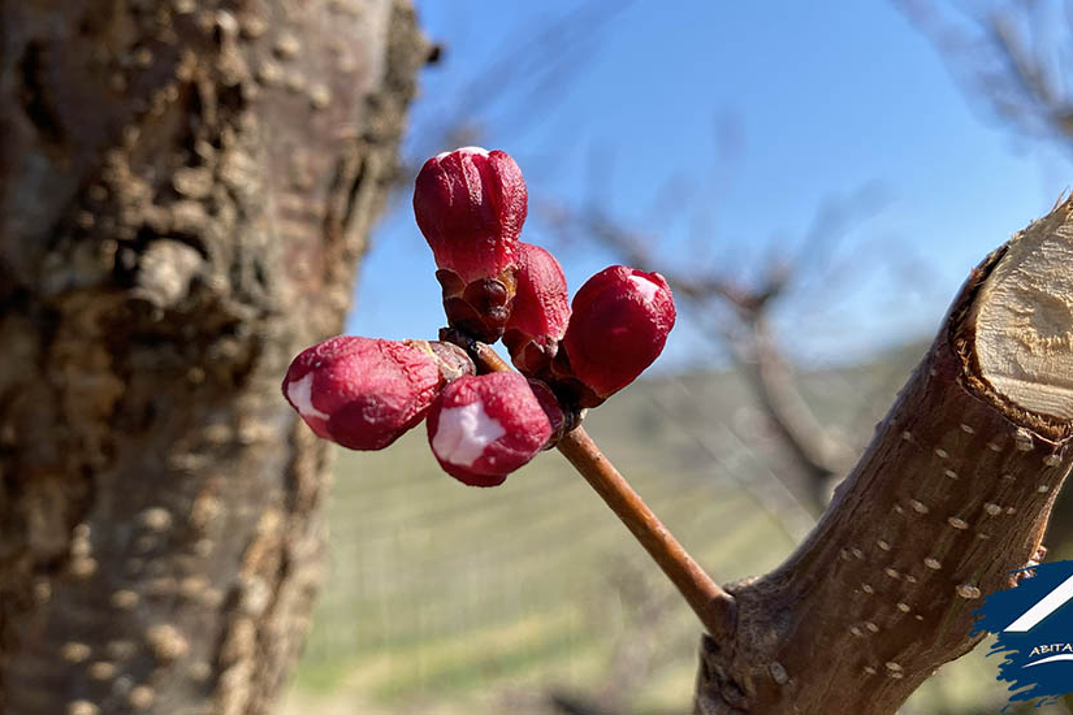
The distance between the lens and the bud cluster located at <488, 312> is 8.2 centimetres.
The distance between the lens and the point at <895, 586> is 7.4 centimetres.
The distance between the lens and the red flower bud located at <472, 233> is 8.2 centimetres.
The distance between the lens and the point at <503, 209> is 8.3 centimetres.
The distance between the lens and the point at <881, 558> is 7.4 centimetres.
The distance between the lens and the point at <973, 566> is 7.4 centimetres.
